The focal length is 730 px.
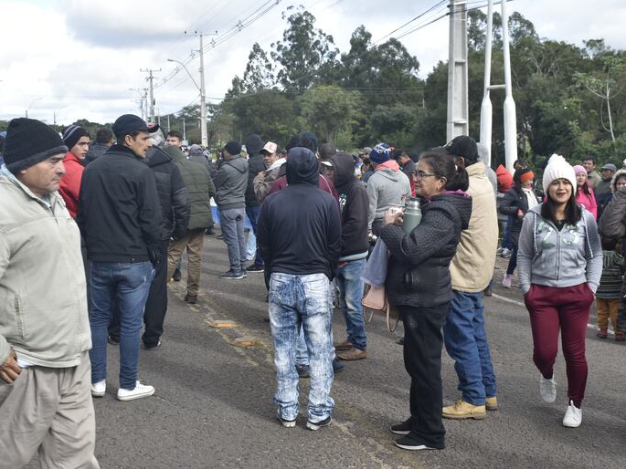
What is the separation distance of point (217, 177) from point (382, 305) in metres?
6.41

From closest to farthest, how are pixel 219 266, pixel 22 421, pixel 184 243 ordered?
pixel 22 421 → pixel 184 243 → pixel 219 266

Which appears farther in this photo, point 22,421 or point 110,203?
point 110,203

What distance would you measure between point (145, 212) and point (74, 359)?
2178 mm

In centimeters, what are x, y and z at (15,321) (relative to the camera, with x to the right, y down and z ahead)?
(-127, 37, 315)

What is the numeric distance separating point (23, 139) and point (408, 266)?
7.91ft

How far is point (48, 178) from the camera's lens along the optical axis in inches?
130

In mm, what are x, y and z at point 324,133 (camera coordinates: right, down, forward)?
(1252, -10622, 77115)

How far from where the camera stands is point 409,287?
4617 millimetres

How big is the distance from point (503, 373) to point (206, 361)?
2.68 metres

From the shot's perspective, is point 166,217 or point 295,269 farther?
point 166,217

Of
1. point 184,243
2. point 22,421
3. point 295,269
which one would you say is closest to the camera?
point 22,421

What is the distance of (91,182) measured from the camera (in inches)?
209

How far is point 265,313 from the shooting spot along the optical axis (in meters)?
8.70

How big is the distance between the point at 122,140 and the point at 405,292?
8.03ft

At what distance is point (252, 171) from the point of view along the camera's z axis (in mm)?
11703

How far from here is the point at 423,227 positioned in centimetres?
451

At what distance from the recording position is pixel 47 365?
3.19 metres

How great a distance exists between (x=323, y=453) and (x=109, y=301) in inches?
78.4

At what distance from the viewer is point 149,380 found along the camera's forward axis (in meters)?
6.15

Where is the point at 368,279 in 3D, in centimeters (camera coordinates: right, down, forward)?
(37, 30, 483)

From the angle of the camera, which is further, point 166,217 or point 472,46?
point 472,46

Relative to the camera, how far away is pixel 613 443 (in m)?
4.89
